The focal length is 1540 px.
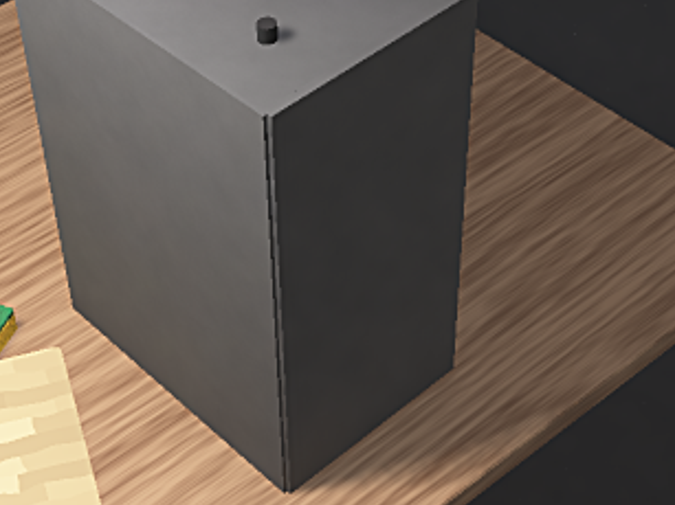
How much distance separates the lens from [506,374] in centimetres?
151.5

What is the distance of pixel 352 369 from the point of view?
54.18 inches

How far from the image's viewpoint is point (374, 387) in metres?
1.424

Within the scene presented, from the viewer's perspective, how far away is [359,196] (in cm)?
123.4

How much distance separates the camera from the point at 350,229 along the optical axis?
1.250m

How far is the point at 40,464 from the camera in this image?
1.438 meters

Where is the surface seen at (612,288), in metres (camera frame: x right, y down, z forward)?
(0.280, 0.037, 1.595)

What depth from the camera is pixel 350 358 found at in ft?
4.471

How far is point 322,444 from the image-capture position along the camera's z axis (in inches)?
55.44

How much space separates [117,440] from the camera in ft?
4.788
